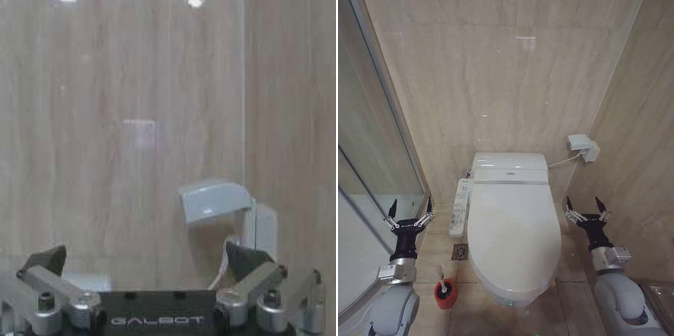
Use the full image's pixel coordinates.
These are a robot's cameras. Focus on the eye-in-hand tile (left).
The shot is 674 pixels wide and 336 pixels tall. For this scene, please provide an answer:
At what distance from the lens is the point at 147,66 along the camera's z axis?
0.713m

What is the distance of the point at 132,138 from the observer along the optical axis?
2.303 feet

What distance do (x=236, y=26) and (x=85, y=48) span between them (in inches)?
12.81

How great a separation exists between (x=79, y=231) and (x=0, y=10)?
38.8 cm

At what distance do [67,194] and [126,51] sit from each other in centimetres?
25.7

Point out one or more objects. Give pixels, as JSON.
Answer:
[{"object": "small white wall box", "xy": [218, 202]}]

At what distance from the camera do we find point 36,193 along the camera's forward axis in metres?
0.667

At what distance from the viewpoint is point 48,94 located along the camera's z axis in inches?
26.74

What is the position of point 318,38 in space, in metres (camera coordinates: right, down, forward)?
(0.167, -0.108, 0.390)

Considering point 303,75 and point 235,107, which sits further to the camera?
point 235,107

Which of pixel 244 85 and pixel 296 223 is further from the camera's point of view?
pixel 244 85

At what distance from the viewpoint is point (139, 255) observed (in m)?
0.693

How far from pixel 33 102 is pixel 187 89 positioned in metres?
0.323

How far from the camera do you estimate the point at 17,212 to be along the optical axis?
659mm

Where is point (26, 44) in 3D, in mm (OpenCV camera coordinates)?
(-298, -195, 676)

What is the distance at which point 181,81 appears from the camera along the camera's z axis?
0.723 metres

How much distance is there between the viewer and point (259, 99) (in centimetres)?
58.3

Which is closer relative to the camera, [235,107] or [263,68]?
[263,68]
